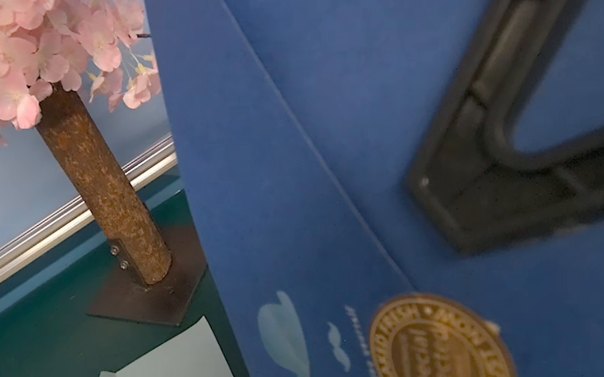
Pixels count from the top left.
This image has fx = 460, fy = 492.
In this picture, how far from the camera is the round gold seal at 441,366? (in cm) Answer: 7.6 cm
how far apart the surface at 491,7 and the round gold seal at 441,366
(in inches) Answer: 1.9 in
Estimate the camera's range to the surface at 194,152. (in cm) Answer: 10.5 cm
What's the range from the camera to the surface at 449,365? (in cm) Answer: 7.5 cm
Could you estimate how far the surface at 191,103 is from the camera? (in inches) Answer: 4.1 in
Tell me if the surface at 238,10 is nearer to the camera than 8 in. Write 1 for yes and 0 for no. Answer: 1
